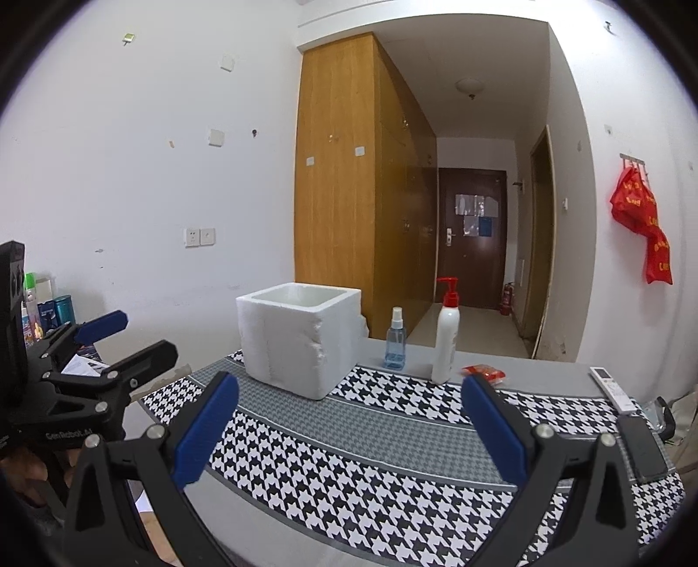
depth to the spot at (225, 147) (cm)	114.7
distance from camera to the spot at (507, 160) (cm)	299.0
camera depth of the spot at (140, 196) (cm)	80.7
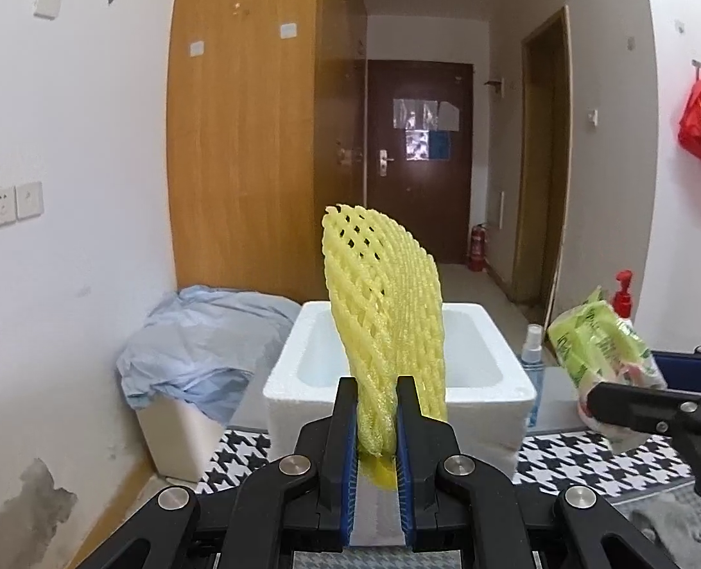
depth to the spot at (483, 506) (cm)	6.4
distance from camera to the spot at (205, 172) (cm)	137.6
camera depth of the spot at (219, 89) (cm)	127.2
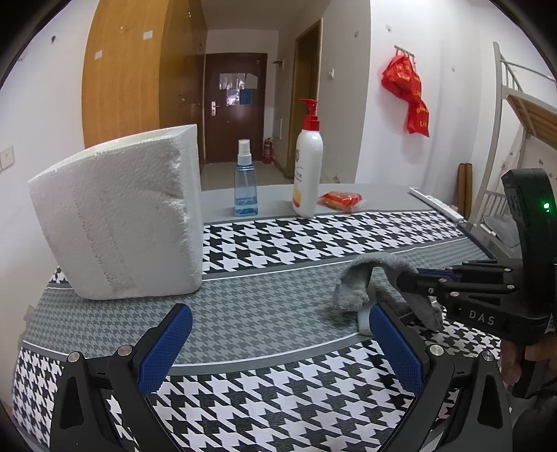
depth to the spot at (181, 390) (cm)	12.7
distance from camera to the spot at (237, 113) (cm)	311.7
camera depth of the spot at (154, 350) (cm)	6.7
